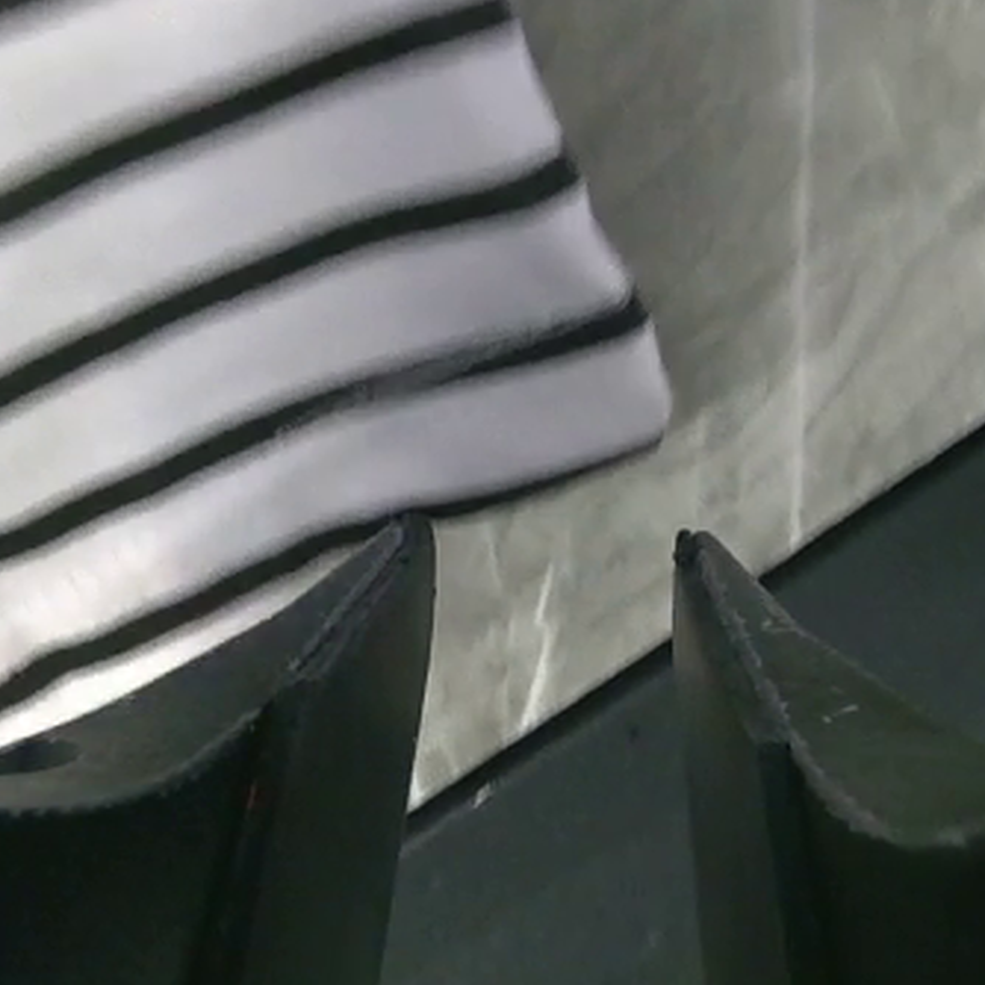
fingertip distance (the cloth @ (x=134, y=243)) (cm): 6.2
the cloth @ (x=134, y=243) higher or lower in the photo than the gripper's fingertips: higher
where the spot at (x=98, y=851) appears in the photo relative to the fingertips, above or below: below
